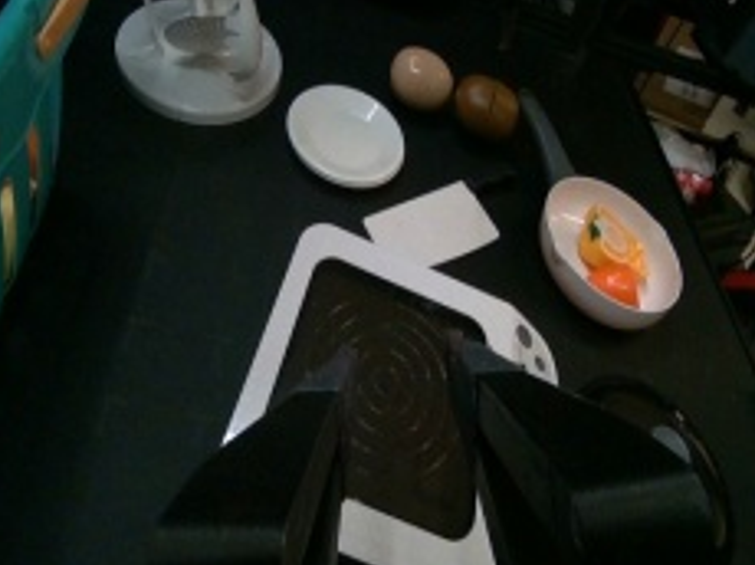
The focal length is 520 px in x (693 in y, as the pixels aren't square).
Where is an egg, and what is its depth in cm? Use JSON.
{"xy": [421, 80], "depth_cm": 45.3}
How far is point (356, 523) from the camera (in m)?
0.236
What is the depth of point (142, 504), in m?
0.245
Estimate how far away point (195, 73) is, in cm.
40.3
